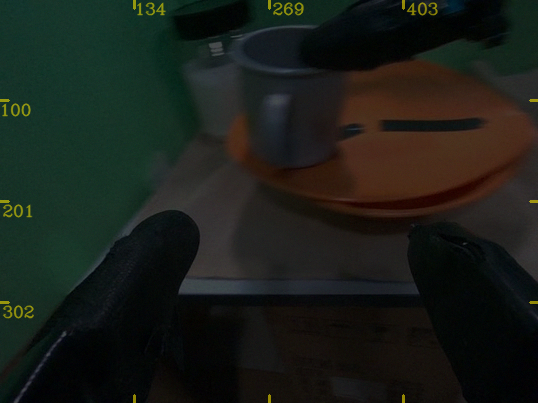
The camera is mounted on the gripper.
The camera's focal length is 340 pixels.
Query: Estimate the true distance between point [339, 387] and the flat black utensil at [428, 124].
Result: Approx. 59.1 centimeters.
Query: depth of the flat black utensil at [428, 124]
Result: Approx. 28.2 centimeters.
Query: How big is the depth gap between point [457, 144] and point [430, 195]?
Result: Approx. 3.9 centimeters.
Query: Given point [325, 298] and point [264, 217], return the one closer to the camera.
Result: Point [325, 298].
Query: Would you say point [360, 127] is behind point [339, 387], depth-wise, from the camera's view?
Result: No.
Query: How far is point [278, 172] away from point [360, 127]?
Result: Approx. 9.5 centimeters.
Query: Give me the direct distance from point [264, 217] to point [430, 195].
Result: Approx. 14.2 centimeters.
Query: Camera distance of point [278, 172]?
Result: Approx. 24.7 centimeters.
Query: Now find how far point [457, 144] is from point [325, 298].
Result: Approx. 15.2 centimeters.
